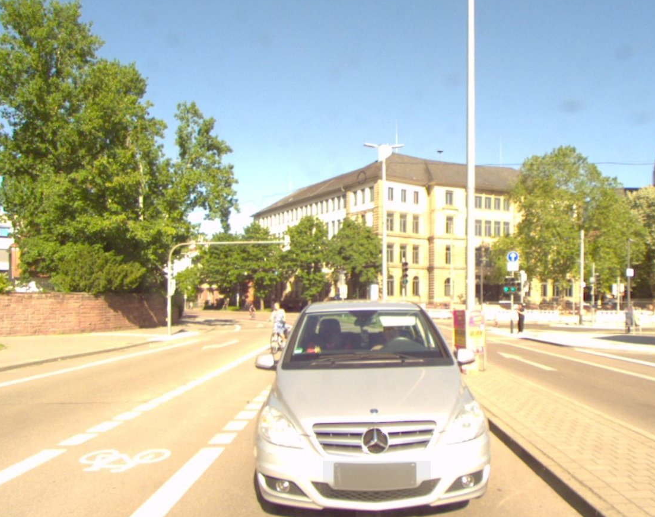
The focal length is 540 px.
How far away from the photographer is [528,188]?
68.6 meters

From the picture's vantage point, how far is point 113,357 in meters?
19.2

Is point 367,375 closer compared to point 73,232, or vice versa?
point 367,375

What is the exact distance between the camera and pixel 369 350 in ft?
21.4

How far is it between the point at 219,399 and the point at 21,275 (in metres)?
56.5

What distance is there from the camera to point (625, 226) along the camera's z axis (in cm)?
6049

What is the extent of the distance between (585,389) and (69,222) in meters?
30.8

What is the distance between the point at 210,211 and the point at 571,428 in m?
33.3

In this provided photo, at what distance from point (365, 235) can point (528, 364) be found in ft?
181

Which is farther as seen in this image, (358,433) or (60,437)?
(60,437)

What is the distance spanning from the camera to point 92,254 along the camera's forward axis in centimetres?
3196

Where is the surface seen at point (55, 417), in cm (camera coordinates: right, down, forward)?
(-437, 258, 875)

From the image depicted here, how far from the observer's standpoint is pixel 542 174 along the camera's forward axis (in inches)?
2585

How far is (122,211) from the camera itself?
33801 millimetres

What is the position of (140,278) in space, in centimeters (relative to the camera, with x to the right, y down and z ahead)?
(-1096, 132, 3253)

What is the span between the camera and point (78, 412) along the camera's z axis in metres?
9.09

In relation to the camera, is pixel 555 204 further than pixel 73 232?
Yes

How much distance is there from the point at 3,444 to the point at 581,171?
6979cm

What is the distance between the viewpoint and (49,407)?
9569mm

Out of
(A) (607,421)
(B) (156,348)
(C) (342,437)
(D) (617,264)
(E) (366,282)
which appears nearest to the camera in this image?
(C) (342,437)

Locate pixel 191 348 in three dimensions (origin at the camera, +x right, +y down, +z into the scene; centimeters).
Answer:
(-550, 373, 2217)

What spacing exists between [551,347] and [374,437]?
1882 centimetres

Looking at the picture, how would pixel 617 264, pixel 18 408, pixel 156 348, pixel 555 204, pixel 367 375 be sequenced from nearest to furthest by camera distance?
pixel 367 375 < pixel 18 408 < pixel 156 348 < pixel 617 264 < pixel 555 204
